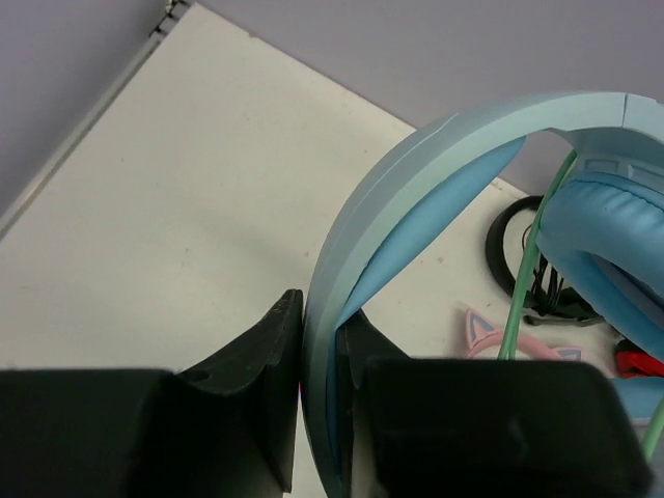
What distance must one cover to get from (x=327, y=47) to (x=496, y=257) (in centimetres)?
35.1

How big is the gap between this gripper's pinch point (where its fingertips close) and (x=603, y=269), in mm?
114

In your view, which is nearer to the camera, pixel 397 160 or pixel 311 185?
pixel 397 160

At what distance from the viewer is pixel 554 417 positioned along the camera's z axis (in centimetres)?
3.1

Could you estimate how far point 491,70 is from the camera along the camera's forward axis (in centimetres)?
44.1

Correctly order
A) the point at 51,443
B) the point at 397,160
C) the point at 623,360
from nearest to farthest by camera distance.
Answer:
the point at 51,443, the point at 397,160, the point at 623,360

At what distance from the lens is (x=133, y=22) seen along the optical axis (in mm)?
527

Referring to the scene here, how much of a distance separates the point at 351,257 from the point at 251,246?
407 mm

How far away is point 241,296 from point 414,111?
0.335 m

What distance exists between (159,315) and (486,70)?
1.499 ft

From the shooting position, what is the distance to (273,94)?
54.7cm

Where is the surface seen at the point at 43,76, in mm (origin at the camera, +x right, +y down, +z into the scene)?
(-320, -195, 439)

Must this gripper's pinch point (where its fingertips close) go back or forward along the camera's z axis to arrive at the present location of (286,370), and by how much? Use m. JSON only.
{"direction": "back", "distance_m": 0.053}

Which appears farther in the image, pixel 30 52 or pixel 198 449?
pixel 30 52

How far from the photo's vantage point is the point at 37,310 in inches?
17.06

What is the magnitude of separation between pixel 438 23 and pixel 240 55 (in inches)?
10.73

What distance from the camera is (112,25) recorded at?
1.627 ft

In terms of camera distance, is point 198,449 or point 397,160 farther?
point 397,160

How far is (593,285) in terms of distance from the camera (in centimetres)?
16.5

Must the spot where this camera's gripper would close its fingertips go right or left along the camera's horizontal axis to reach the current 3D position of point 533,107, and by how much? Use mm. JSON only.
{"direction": "right", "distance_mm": 56}

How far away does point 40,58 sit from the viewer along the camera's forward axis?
0.426 meters

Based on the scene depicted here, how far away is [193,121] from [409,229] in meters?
0.485

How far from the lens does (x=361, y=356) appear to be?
85mm

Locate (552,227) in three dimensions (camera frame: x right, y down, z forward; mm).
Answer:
(90, -11, 166)

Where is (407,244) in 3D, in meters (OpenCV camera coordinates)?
(0.019, -0.003, 0.108)

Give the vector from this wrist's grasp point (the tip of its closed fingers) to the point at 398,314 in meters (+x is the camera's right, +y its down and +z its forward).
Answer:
(0.087, 0.060, 0.363)

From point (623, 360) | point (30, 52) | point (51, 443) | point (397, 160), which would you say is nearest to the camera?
point (51, 443)
